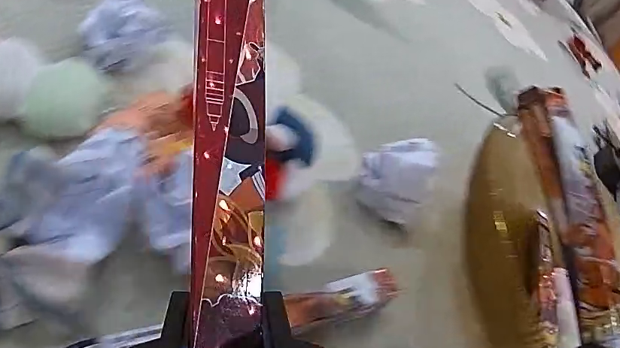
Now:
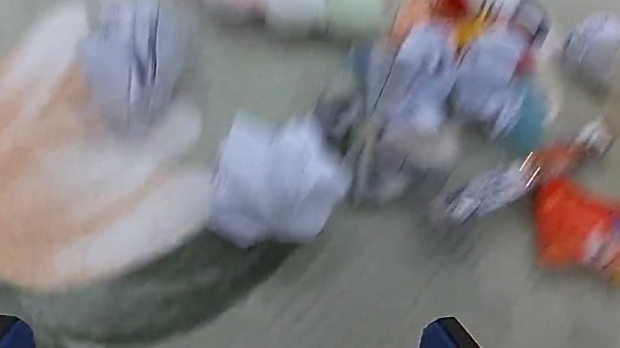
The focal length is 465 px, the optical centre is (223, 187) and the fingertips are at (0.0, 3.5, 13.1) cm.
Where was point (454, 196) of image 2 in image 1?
[88, 342]
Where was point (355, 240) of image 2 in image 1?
out of view
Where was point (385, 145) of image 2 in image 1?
[5, 265]
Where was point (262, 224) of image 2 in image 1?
out of view
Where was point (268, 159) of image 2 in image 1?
out of view
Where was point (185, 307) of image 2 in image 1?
out of view
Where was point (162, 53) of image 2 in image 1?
out of view
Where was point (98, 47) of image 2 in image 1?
out of view
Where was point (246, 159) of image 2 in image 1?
out of view
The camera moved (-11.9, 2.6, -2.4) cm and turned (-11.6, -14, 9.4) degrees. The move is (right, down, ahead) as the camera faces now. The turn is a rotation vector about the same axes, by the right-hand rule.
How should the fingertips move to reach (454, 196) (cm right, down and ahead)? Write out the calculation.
Same point in image 1: (88, 342)
Lens distortion: too large to triangulate
Estimated depth ≈ 21.0 cm
Right of the camera ≈ 11.4 cm
Down from the camera ≈ 0.4 cm
Offset = (right, down, depth) - fingertips = (11.4, 0.4, 21.0) - (0.0, 3.5, 13.1) = (11.4, -3.1, 7.9) cm
Would closing now pinch that exact spot? no
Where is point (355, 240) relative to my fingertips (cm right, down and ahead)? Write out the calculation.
Same point in image 1: out of view, so can't triangulate
Estimated depth ≈ 22.1 cm
Right of the camera ≈ 6.5 cm
Down from the camera ≈ 2.6 cm
Offset = (right, down, depth) - fingertips = (6.5, 2.6, 22.1) - (0.0, 3.5, 13.1) = (6.5, -0.9, 9.0) cm
Would closing now pinch that exact spot? no
